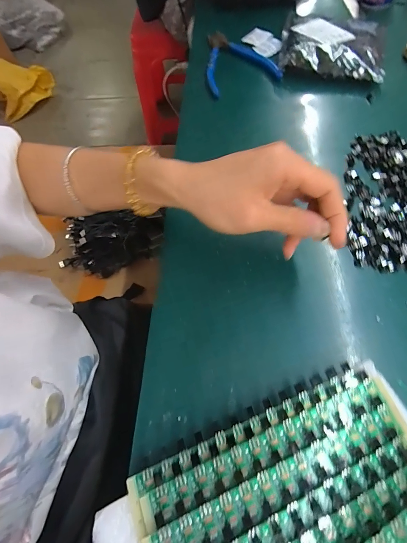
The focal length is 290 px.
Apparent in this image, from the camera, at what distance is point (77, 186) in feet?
0.848

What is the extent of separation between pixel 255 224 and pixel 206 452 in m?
0.147

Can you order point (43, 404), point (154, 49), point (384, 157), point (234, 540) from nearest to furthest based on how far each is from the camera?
point (234, 540), point (43, 404), point (384, 157), point (154, 49)

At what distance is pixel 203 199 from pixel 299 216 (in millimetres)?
65

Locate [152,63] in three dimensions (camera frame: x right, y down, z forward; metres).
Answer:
(-0.190, -0.787, 1.058)

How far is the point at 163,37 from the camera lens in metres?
0.990

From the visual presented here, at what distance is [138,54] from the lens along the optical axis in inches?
42.65

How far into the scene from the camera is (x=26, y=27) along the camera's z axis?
194.9 centimetres

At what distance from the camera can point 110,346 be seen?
37.7 cm

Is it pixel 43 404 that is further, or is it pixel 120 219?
pixel 120 219

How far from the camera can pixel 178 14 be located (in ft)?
2.877

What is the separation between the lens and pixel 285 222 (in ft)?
0.624

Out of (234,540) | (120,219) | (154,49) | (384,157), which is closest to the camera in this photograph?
(234,540)

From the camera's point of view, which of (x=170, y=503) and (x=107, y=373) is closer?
(x=170, y=503)

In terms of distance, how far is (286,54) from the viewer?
1.143 feet

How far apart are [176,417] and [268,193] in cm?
16.7

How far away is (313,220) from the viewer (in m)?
0.191

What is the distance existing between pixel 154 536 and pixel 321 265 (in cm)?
21.6

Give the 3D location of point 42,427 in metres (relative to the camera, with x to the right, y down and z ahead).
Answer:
(-0.121, 0.116, 0.235)

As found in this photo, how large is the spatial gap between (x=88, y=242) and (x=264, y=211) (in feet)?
1.605

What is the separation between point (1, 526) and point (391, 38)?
28.07 inches

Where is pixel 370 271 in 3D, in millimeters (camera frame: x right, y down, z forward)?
(145, 0, 244)

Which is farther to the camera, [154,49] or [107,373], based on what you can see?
[154,49]
